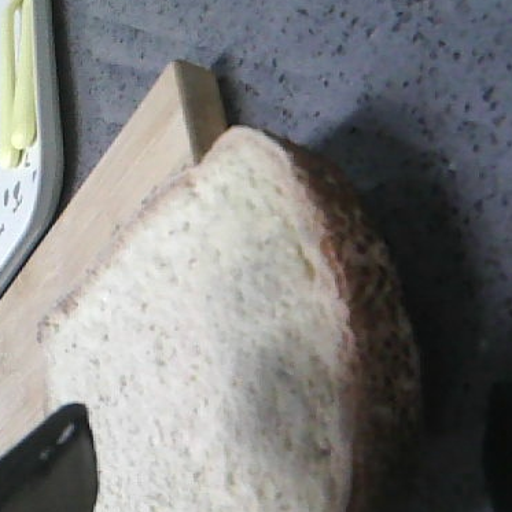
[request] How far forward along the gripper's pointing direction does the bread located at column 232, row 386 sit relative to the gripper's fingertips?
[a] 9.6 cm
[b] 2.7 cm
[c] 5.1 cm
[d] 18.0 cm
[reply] [b] 2.7 cm
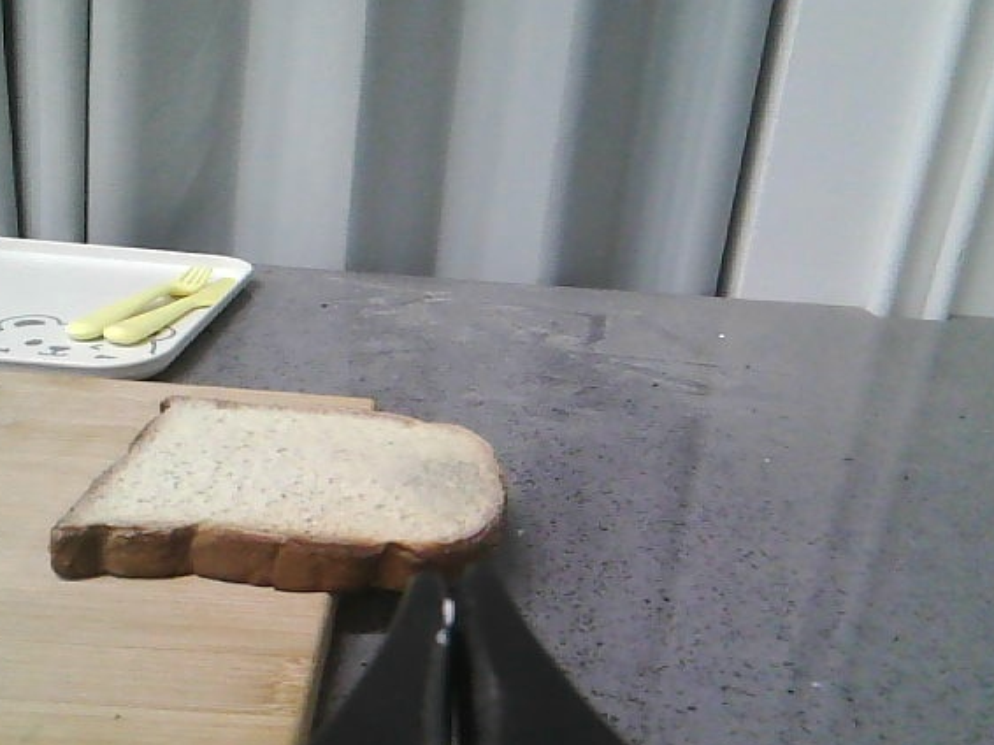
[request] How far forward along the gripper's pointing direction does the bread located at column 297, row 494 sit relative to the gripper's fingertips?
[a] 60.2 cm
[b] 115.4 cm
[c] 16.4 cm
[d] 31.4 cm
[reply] [c] 16.4 cm
